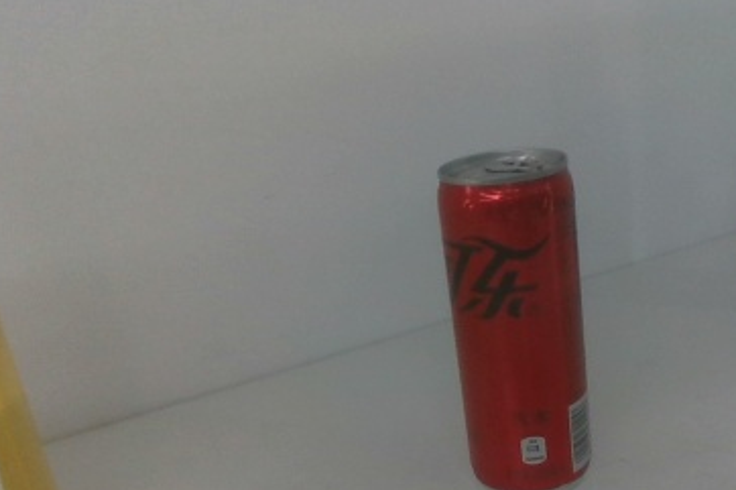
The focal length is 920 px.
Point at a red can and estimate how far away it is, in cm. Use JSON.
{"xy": [503, 190], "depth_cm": 34.9}
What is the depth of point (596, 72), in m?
0.608
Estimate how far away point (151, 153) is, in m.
0.494
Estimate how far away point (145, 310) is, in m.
0.523
